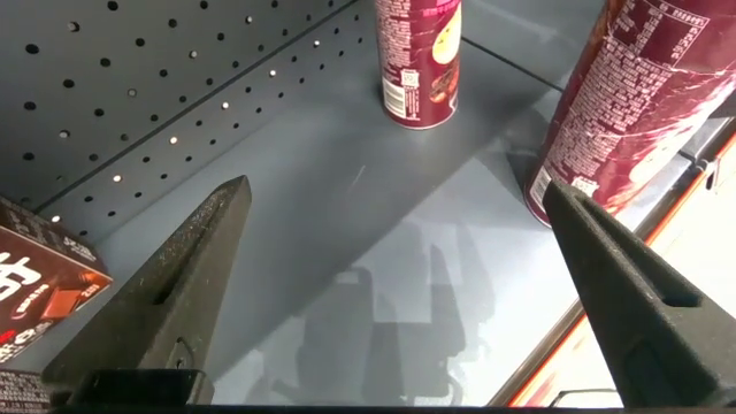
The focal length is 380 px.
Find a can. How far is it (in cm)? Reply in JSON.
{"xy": [420, 23], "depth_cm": 24.2}
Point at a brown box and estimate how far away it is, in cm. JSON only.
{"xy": [54, 277], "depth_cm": 24.8}
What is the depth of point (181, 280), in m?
0.083
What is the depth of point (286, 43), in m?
0.317
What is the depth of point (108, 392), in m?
0.061
